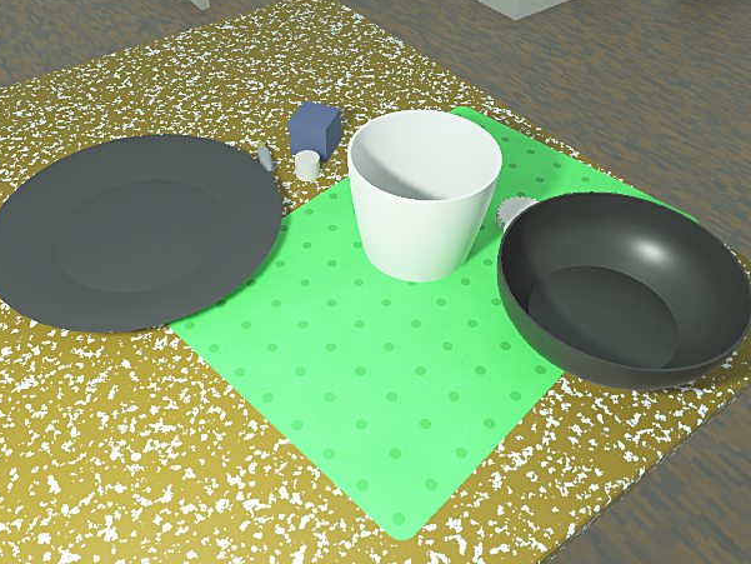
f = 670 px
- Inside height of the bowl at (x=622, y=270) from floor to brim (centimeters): 6 cm
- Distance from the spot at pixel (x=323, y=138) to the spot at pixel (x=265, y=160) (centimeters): 6 cm
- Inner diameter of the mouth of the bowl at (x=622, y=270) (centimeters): 18 cm
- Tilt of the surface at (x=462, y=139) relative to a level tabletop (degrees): 85 deg
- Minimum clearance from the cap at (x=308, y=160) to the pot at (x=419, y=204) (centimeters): 8 cm
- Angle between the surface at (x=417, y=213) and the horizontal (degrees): 86 deg
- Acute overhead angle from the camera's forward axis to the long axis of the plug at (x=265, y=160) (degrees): 19 deg
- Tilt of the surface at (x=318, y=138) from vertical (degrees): 0 deg
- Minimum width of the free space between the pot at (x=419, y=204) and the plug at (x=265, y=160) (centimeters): 11 cm
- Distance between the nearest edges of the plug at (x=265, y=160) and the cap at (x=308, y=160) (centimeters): 2 cm
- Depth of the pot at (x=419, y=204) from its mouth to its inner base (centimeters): 9 cm
